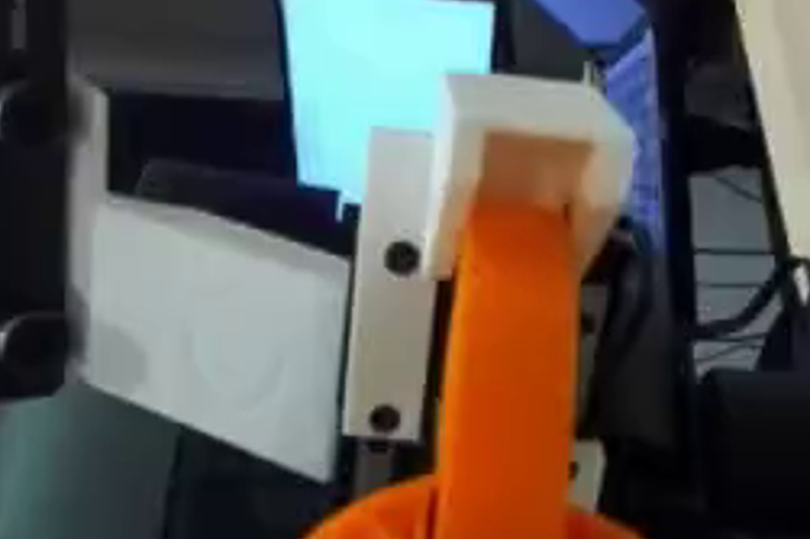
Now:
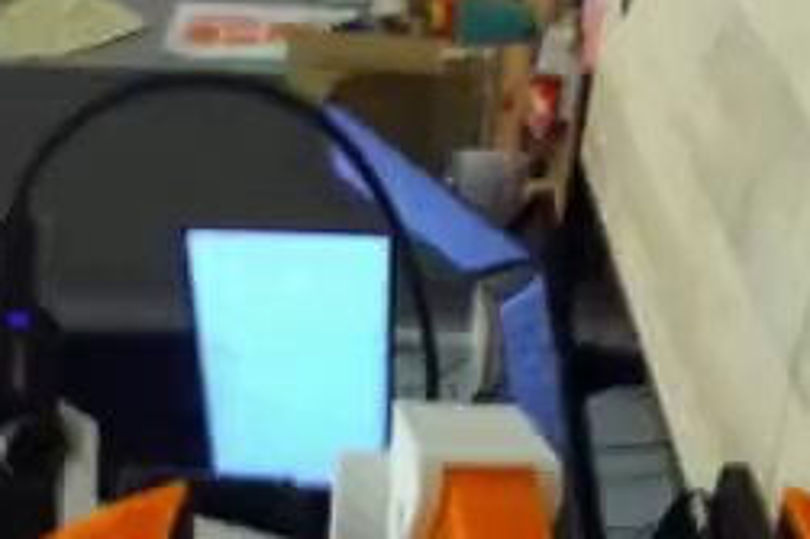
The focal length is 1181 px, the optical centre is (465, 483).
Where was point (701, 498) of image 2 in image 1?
[806, 269]
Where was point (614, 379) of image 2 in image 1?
[725, 159]
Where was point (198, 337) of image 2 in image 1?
[292, 101]
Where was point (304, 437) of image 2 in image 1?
hidden
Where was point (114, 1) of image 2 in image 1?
out of view
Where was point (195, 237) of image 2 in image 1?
out of view
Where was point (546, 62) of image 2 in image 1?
out of view
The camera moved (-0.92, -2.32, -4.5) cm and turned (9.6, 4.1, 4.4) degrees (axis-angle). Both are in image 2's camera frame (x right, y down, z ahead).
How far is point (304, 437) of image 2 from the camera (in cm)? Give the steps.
Match in image 1: hidden, so can't triangulate
Depth ≈ 231.0 cm
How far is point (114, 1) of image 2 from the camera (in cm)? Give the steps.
Match in image 1: out of view, so can't triangulate
Depth ≈ 364.8 cm
